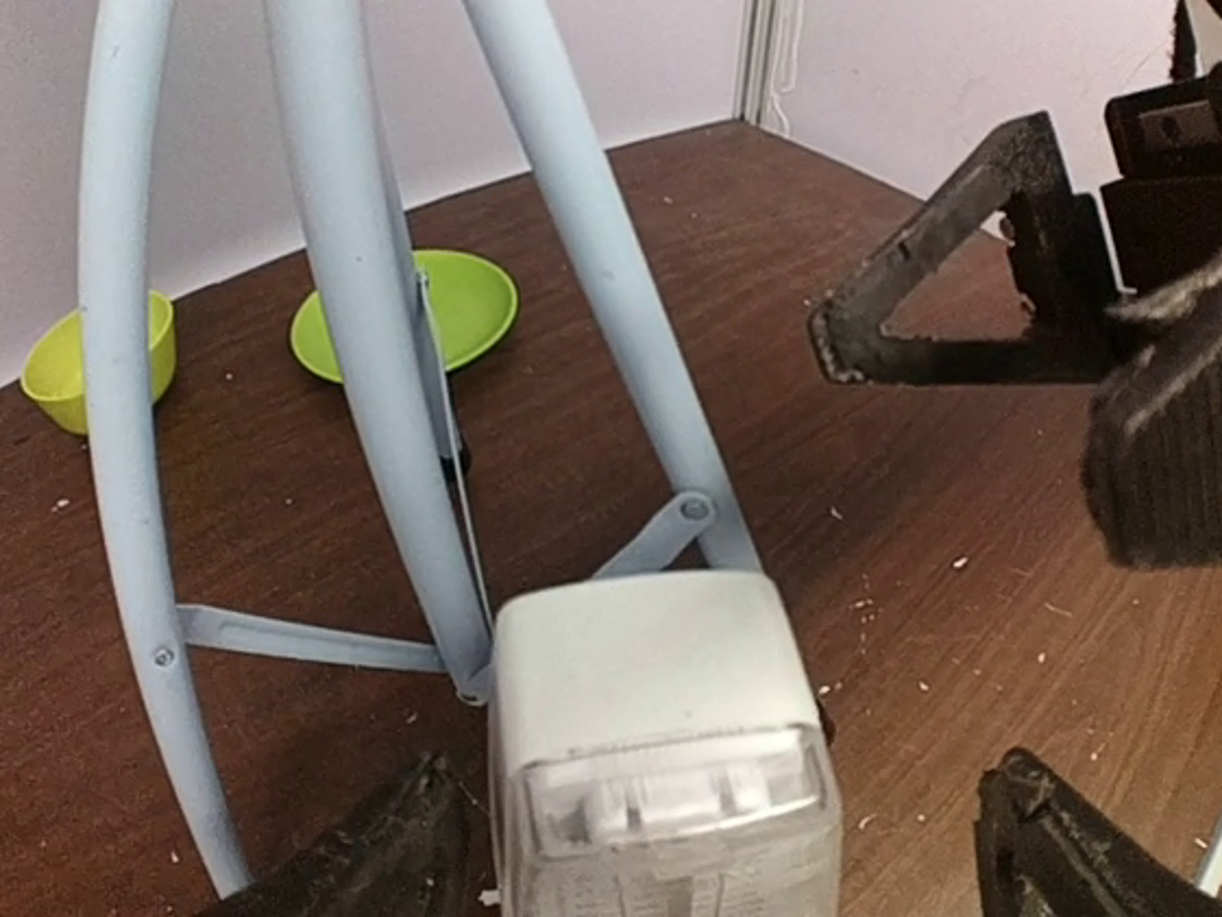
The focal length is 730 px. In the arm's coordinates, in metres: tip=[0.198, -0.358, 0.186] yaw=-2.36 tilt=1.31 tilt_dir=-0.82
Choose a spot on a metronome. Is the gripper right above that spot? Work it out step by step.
Metronome: pixel (656, 746)
Going straight down, the gripper lands at: (723, 796)
Gap right in the picture ≈ -0.011 m
Gap up in the picture ≈ -0.004 m
Picture right, in the arm's axes = (cos(yaw), sin(yaw)) = (cos(-2.36), sin(-2.36)) = (-0.710, -0.704)
Picture up, in the arm's axes = (-sin(yaw), cos(yaw)) = (0.704, -0.710)
Move = gap right × picture right + gap up × picture up = -0.011 × (-0.710, -0.704) + (-0.004) × (0.704, -0.710) = (0.005, 0.011) m
Target = tip + move = (0.198, -0.358) + (0.005, 0.011) = (0.203, -0.347) m
Length of the move = √(0.005² + 0.011²) = 0.012 m
Lined up (within 0.02 m)? 0.012 < 0.02, so yes
